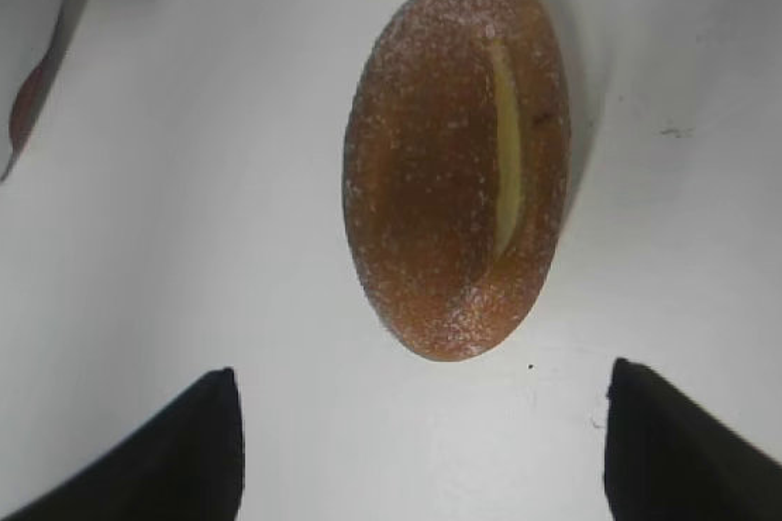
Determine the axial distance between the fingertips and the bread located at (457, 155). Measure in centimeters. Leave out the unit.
6.9
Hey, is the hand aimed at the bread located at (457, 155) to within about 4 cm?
yes
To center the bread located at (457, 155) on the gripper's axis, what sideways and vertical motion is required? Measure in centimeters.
right by 1.0, then up by 2.8
